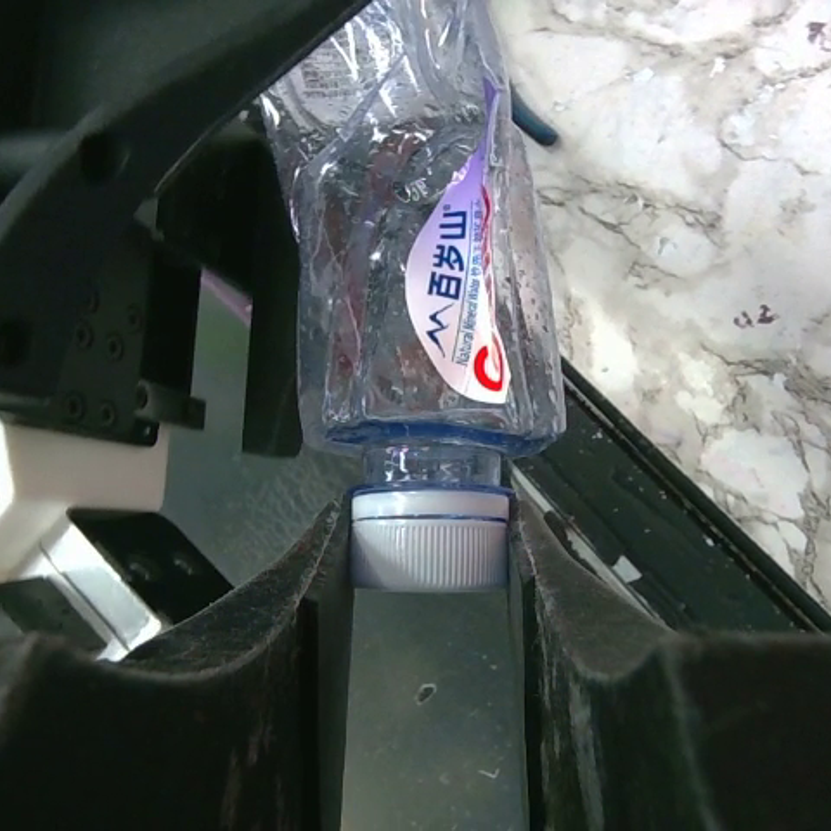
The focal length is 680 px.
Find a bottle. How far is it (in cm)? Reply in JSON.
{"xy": [426, 333], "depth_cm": 12.1}
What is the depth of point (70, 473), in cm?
16.1
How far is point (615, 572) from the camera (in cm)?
41.5
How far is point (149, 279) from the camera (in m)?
0.164
